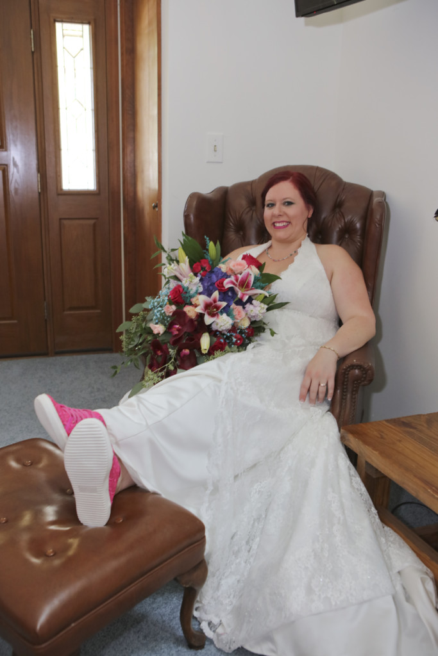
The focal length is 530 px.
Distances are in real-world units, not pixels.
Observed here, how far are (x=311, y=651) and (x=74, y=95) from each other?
326 centimetres

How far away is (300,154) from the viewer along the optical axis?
274cm

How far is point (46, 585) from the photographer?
1003 mm

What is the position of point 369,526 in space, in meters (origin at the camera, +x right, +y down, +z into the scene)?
(0.40, 0.53, 1.40)

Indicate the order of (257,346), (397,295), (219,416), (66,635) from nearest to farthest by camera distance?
(66,635) < (219,416) < (257,346) < (397,295)

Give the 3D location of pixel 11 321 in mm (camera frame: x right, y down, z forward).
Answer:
(-1406, -41, 3553)

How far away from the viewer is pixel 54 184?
3402 mm

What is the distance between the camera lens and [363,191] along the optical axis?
2.23m

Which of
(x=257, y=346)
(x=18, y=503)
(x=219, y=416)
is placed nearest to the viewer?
(x=18, y=503)

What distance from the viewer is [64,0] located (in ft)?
10.4

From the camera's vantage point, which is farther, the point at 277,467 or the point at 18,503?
the point at 277,467

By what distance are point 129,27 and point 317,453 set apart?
9.45 feet

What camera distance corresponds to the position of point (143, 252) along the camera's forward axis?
3.31m

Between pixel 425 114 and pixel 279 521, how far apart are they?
1665 mm

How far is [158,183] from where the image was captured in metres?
2.69

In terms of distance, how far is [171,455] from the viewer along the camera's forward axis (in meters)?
1.43

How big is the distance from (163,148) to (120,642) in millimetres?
2122

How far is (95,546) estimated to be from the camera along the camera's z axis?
3.63ft

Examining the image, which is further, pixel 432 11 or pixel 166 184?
pixel 166 184

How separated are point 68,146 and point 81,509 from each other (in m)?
2.79

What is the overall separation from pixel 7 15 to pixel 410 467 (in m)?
3.34

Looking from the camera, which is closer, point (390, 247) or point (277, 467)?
point (277, 467)

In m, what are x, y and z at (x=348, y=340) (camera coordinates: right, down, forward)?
(0.44, 0.04, 1.78)
